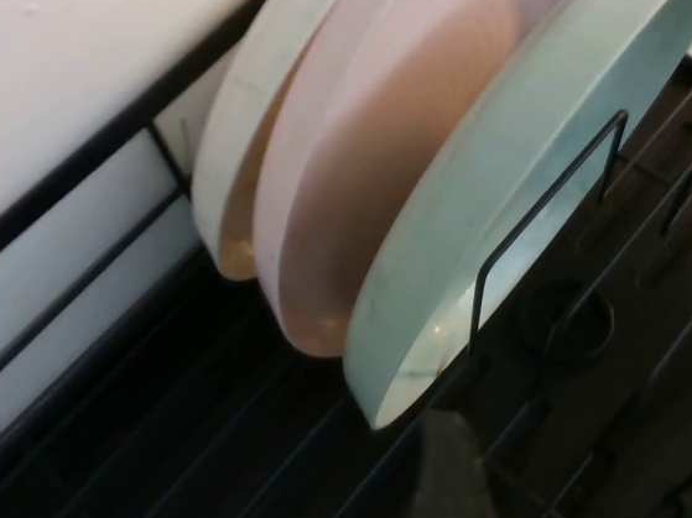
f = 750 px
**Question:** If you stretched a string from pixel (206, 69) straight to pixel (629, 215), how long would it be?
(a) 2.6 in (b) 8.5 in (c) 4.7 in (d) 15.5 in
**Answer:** (b) 8.5 in

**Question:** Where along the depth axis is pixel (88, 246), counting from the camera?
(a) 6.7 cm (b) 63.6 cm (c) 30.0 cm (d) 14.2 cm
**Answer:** (c) 30.0 cm

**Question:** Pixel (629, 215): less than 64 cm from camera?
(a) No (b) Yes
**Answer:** (b) Yes

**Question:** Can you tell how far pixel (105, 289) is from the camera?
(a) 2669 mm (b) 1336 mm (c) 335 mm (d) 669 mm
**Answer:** (c) 335 mm

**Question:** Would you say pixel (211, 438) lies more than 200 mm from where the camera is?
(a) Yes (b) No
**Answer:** (a) Yes

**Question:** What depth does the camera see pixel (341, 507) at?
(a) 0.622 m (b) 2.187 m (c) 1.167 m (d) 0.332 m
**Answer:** (d) 0.332 m

